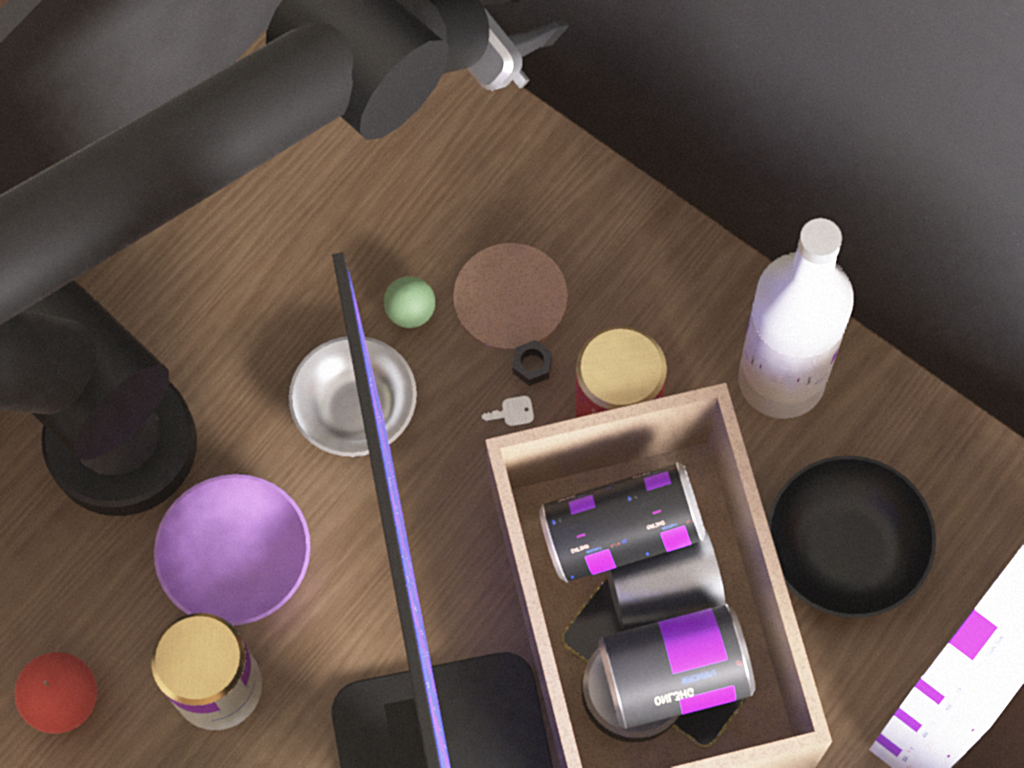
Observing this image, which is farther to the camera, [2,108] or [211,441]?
[211,441]

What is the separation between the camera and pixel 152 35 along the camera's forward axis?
1838mm

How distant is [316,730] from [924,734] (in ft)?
1.63

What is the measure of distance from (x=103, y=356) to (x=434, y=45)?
1.140 feet

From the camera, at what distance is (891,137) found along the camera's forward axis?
1.75 metres

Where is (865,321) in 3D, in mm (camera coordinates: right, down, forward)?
(338, -60, 2077)

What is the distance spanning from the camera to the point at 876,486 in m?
1.83

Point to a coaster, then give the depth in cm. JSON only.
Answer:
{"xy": [510, 296], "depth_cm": 191.2}

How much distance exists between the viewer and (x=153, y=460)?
183.5 cm

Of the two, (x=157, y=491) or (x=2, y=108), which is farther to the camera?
(x=157, y=491)

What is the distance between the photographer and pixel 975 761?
2.49 metres

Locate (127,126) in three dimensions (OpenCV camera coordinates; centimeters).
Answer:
(-27.4, -18.4, 154.9)

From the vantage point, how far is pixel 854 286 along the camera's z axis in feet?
6.66

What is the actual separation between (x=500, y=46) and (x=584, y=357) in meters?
0.27

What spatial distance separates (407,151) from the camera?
77.43 inches

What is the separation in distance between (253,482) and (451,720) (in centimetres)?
26.2

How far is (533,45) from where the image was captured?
6.124 ft

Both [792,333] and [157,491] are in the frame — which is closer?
[792,333]
